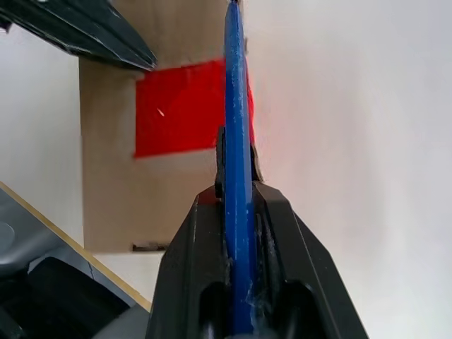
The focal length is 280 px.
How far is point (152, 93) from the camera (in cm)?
14.5
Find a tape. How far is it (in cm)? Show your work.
Pixel: (176, 106)
Edge pixels: (180, 68), (180, 152)
Apparent span = 152 - 68 = 84 px
Physical span: about 4.4 cm
Depth = focal length * physical span / apparent span = 280 * 4.4 / 84 = 14.7 cm
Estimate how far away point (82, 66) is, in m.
0.145
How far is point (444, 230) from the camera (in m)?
0.176
